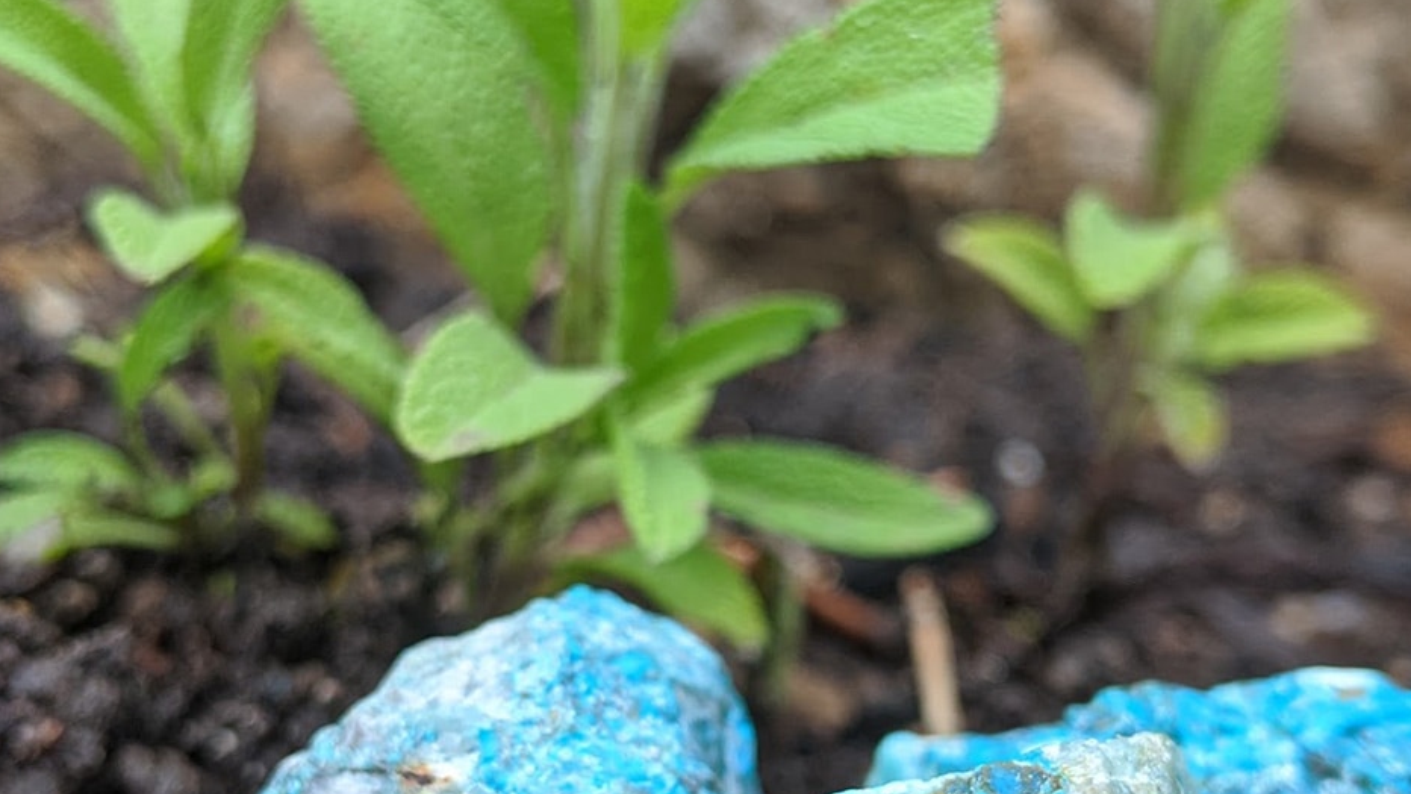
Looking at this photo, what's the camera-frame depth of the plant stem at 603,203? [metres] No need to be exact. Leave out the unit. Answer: 0.21
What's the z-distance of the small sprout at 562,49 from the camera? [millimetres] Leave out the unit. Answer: 202
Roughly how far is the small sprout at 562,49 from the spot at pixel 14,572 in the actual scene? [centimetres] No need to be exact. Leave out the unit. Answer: 6
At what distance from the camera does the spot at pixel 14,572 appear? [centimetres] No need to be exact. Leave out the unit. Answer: 21
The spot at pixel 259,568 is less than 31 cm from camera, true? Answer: Yes
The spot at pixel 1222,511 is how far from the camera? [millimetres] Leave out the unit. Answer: 268
